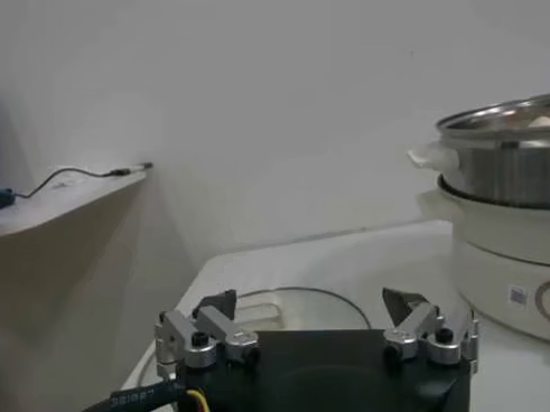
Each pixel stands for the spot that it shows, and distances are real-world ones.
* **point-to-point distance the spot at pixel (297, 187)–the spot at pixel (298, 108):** 155 millimetres
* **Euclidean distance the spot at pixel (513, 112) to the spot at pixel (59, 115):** 821 millimetres
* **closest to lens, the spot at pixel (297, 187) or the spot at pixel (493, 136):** the spot at pixel (493, 136)
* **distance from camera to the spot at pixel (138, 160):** 772 millimetres
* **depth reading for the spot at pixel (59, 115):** 769 millimetres
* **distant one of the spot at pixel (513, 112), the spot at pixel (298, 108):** the spot at pixel (298, 108)
